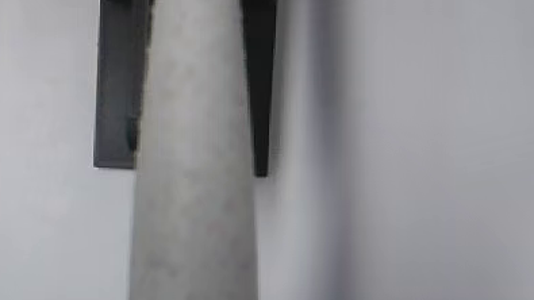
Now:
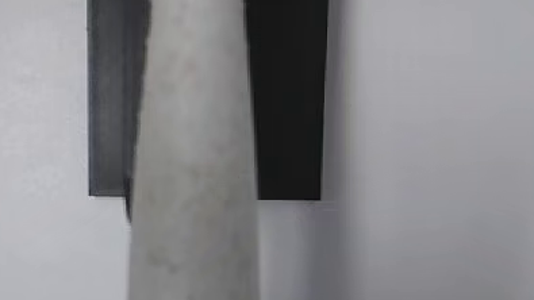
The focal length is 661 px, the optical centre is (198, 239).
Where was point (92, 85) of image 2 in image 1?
[101, 84]
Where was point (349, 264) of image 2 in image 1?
[289, 224]
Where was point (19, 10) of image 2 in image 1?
[49, 27]
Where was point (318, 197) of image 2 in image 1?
[266, 173]
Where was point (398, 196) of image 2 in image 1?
[326, 174]
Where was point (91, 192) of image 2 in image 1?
[96, 164]
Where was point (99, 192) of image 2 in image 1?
[103, 164]
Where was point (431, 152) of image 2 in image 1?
[351, 141]
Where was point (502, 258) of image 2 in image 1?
[402, 223]
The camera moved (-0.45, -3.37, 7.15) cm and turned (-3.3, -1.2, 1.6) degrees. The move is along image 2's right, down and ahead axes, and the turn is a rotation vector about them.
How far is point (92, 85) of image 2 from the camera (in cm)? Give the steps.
Same point in image 1: (101, 84)
Lens distortion: small
Without the rotation = (101, 84) rotated by (3.3, 1.2, -1.6) degrees = (109, 46)
Shift in y = 46 − 85 = -39 px
Pixels from centre = 46 − 239 = -193 px
Depth = (focal length × move down − pixels from centre × move ahead) / shift = (661 × (-3.37) − (-193) × 7.15) / (-39) = (-2227.57 − (-1379.95)) / (-39) = -847.62 / (-39) = 21.7 cm
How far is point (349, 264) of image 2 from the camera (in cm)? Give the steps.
Same point in image 1: (289, 224)
Lens distortion: small
Without the rotation = (289, 224) rotated by (3.3, 1.2, -1.6) degrees = (302, 183)
Shift in y = 183 − 264 = -81 px
Pixels from centre = 183 − 239 = -56 px
Depth = (focal length × move down − pixels from centre × move ahead) / shift = (661 × (-3.37) − (-56) × 7.15) / (-81) = (-2227.57 − (-400.4)) / (-81) = -1827.17 / (-81) = 22.6 cm
